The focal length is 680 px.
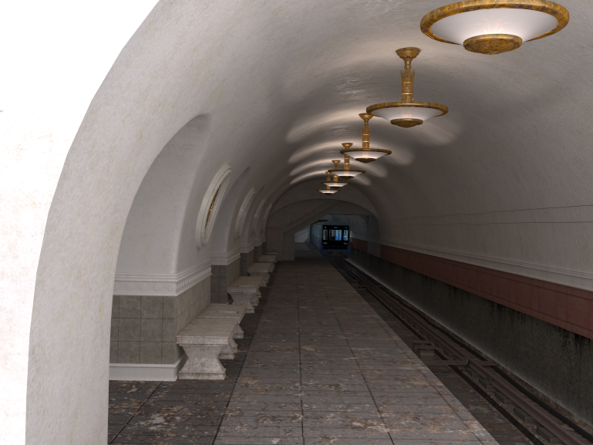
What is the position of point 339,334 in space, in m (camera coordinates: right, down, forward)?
(0.73, 1.88, 11.48)

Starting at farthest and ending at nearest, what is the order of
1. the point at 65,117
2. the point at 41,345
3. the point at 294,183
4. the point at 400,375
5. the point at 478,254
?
the point at 294,183, the point at 478,254, the point at 400,375, the point at 65,117, the point at 41,345

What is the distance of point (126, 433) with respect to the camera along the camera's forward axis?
233 inches

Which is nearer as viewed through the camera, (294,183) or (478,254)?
(478,254)

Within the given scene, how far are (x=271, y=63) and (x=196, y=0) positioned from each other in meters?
2.89

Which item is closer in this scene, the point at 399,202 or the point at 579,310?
the point at 579,310

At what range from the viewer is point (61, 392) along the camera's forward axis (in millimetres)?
4101

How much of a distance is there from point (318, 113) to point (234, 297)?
4294 millimetres

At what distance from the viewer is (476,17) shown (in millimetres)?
4455

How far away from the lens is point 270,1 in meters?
5.05

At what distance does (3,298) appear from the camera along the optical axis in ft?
17.1

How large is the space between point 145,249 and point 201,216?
49.4 inches

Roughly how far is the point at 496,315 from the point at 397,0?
9.56 meters

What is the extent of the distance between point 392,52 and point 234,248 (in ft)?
26.3

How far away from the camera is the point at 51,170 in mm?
5436

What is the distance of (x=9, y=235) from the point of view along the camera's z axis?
5.25 m

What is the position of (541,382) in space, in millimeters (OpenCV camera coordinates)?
(4240, 2759, 11763)

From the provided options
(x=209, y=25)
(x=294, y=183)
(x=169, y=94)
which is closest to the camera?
(x=209, y=25)

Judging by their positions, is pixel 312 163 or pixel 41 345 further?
pixel 312 163

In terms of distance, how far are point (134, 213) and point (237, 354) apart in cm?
279

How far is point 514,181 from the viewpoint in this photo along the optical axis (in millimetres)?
11838

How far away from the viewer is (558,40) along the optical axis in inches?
270

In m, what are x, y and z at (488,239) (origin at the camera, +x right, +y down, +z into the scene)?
(4.14, 0.36, 14.66)
